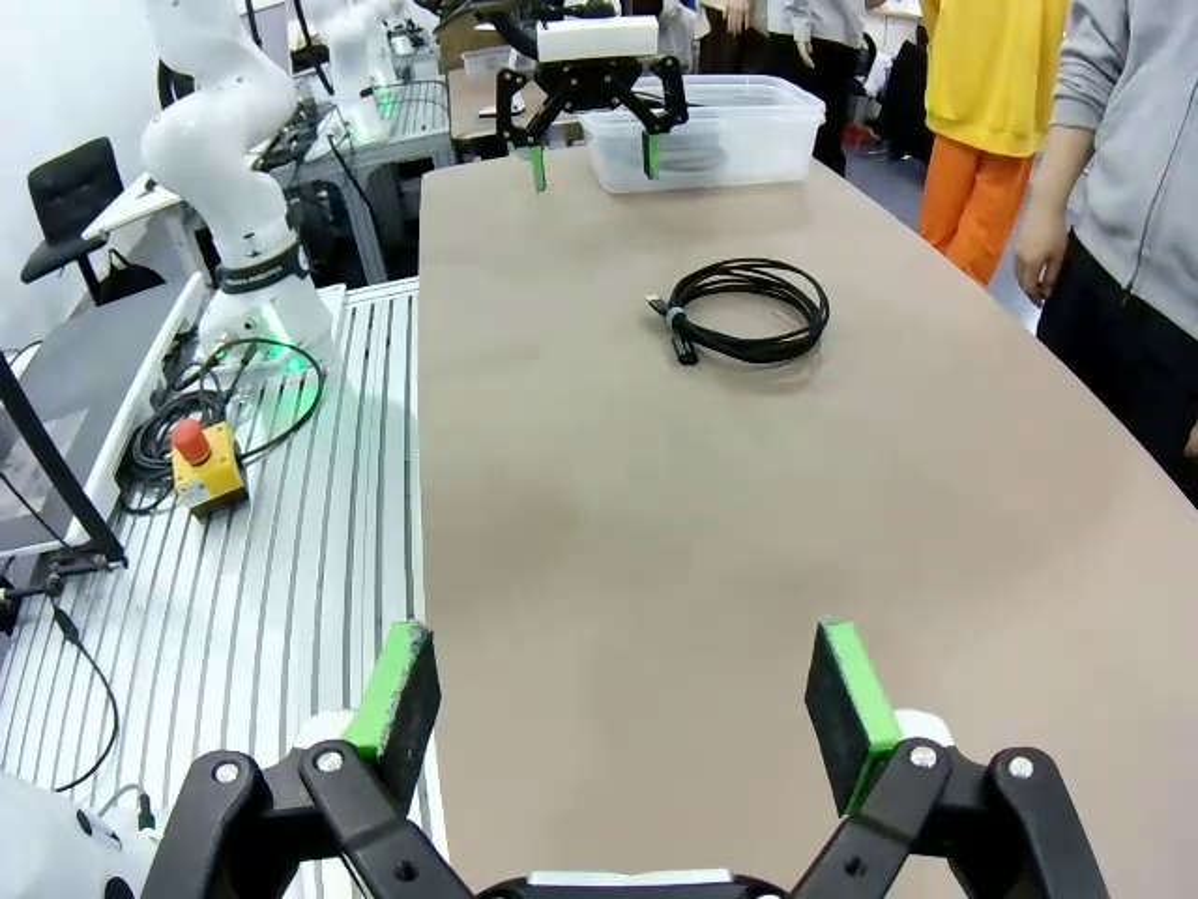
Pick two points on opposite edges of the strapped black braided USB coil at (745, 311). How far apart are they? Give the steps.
Actual span ≈ 15.9 cm
Edge pixels: (657, 311), (828, 311)
Apparent span = 828 - 657 = 171 px
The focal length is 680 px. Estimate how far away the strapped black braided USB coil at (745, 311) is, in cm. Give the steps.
Distance = focal length × actual span / apparent span = 680 × 15.9 / 171 = 63.2 cm
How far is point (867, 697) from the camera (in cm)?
10.6
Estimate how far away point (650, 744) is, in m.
0.335
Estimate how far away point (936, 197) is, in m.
1.712
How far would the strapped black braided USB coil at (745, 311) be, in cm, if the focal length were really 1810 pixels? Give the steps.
Distance = focal length × actual span / apparent span = 1810 × 15.9 / 171 = 168.3 cm
